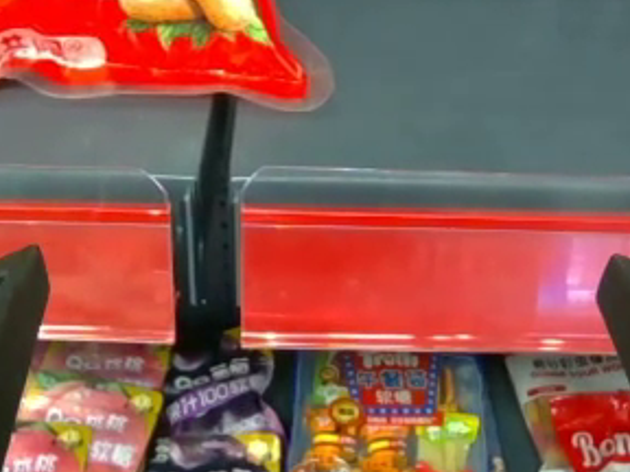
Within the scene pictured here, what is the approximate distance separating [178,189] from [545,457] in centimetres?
48.4

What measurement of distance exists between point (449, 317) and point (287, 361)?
1.448 feet

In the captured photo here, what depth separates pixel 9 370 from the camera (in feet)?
0.34

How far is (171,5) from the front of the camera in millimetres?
239

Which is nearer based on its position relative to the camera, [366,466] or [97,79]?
[97,79]

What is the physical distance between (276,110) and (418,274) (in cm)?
7.2

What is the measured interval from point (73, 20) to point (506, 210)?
15.3 cm

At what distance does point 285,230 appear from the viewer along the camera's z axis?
0.22 m

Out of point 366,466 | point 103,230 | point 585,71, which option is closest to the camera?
point 103,230

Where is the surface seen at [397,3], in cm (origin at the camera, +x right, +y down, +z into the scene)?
(3.2, -9.1, 29.5)

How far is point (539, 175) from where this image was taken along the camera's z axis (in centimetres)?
22.4

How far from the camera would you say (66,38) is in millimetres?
241

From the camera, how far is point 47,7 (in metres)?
0.24

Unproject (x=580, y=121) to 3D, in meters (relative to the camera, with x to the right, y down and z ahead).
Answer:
(0.086, -0.037, 0.243)

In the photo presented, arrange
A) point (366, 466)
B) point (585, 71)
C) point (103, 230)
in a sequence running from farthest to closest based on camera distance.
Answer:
1. point (366, 466)
2. point (585, 71)
3. point (103, 230)

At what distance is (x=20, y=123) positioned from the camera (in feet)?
0.76

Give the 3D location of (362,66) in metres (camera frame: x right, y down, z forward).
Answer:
(0.016, -0.060, 0.262)

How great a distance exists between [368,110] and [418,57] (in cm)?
3.8

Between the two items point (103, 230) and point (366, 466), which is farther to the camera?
point (366, 466)

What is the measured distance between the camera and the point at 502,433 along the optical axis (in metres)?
0.61

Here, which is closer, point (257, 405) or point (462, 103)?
point (462, 103)

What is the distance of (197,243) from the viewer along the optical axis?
218 mm

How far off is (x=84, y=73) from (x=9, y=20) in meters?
0.03
